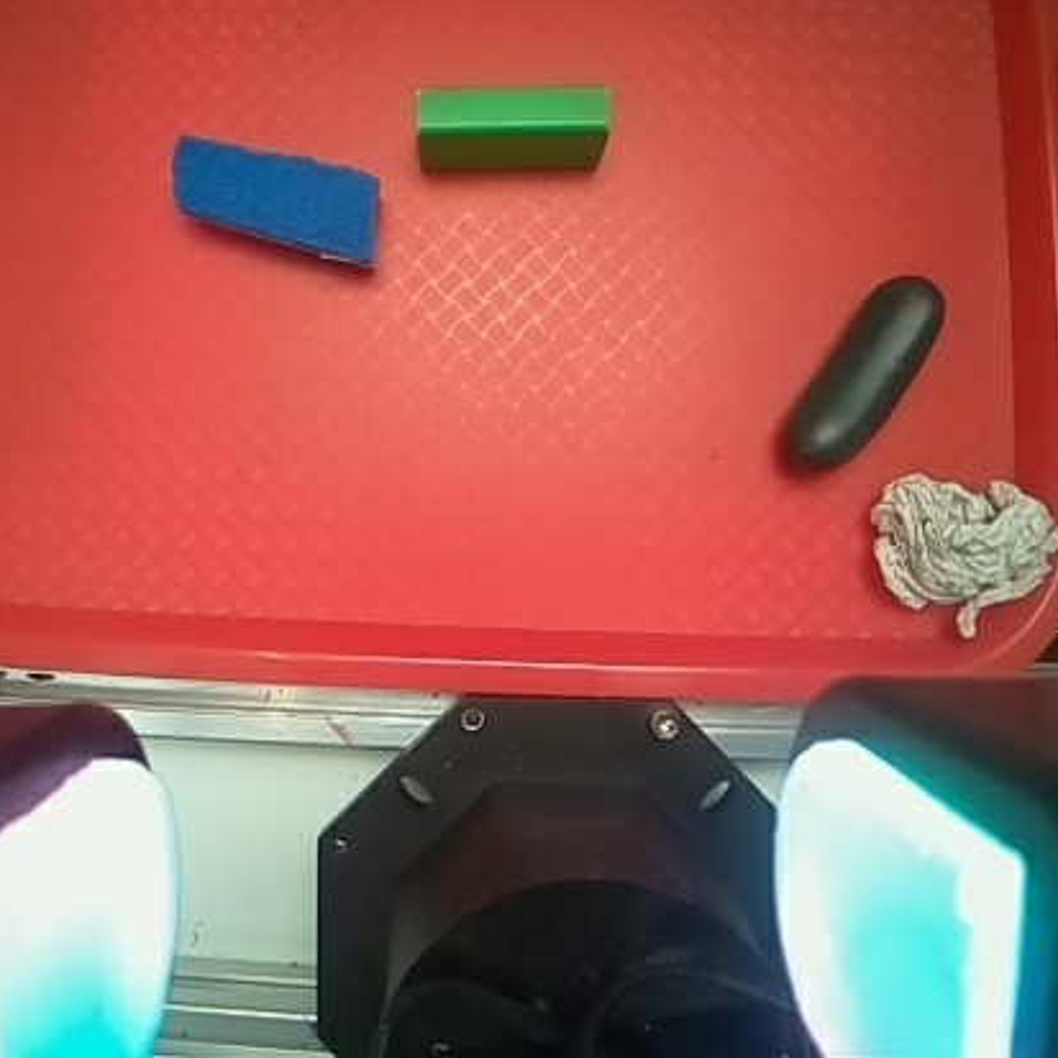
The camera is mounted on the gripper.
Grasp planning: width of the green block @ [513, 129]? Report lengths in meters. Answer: 0.026
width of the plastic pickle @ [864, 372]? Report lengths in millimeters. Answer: 26
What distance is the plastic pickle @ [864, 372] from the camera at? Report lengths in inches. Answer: 10.3
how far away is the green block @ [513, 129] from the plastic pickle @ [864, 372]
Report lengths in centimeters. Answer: 13.5
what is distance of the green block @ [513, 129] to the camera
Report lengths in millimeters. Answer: 265
